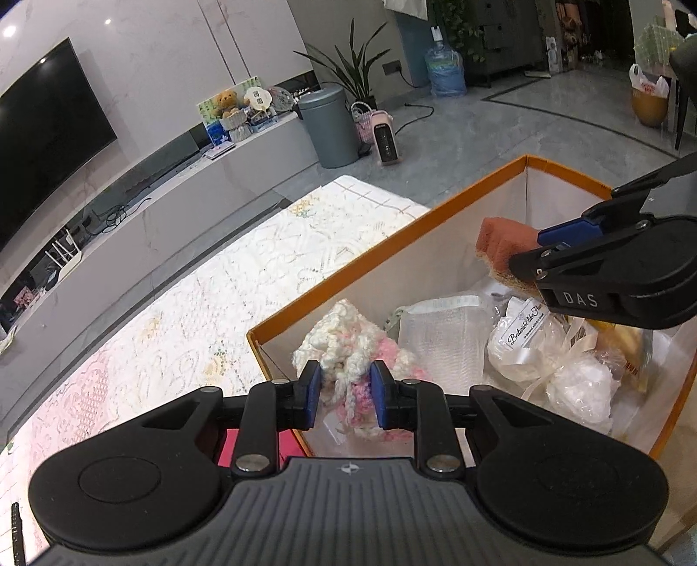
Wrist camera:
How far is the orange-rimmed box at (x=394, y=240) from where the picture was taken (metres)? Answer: 0.221 metres
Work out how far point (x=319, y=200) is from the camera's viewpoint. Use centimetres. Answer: 52.7 centimetres
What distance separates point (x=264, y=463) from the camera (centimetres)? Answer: 6.0 centimetres
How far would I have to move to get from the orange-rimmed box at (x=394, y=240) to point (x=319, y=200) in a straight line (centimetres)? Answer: 33.8 centimetres
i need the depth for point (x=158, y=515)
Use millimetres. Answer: 41 millimetres
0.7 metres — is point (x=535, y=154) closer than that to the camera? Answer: no
